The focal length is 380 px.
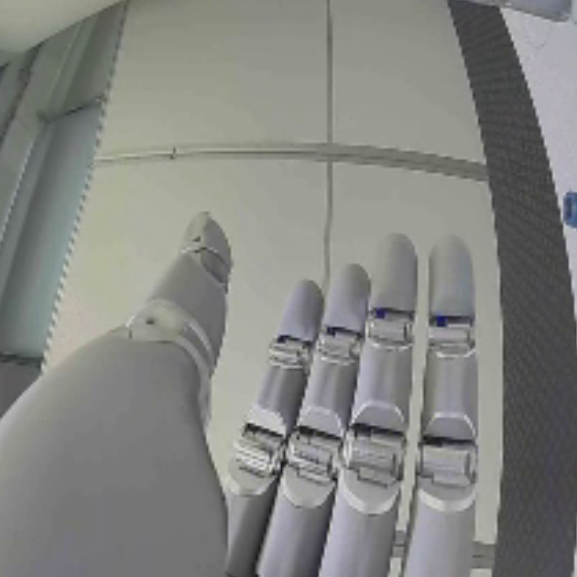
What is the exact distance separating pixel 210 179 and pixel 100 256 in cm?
43.5

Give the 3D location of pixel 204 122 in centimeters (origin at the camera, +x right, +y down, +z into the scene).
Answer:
(-27.4, -47.8, 127.6)

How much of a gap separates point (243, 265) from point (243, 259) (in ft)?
0.047

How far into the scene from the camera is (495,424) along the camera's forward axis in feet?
2.772

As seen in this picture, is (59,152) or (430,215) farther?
(59,152)

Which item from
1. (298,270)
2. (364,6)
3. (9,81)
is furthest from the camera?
(9,81)

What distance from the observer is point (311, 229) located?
3.564ft

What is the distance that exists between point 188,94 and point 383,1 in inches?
31.31

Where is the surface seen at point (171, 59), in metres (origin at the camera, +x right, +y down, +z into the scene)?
(-0.435, -0.779, 1.422)

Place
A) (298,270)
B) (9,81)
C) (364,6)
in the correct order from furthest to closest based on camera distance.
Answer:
(9,81) > (364,6) > (298,270)

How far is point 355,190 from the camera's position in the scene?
1099mm

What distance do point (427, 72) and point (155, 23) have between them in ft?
3.815

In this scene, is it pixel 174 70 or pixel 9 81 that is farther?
pixel 9 81

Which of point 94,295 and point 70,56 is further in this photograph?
point 70,56

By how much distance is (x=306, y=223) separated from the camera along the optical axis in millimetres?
1093

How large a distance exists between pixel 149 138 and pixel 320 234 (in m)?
0.712

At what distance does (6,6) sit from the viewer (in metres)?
1.298

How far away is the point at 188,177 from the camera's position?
1218mm

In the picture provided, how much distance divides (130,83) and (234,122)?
55.4 cm

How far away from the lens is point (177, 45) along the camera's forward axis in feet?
4.741

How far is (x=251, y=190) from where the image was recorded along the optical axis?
1159 millimetres

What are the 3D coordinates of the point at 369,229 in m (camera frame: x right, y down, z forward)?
(0.226, -0.133, 1.056)

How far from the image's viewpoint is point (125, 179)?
4.155ft
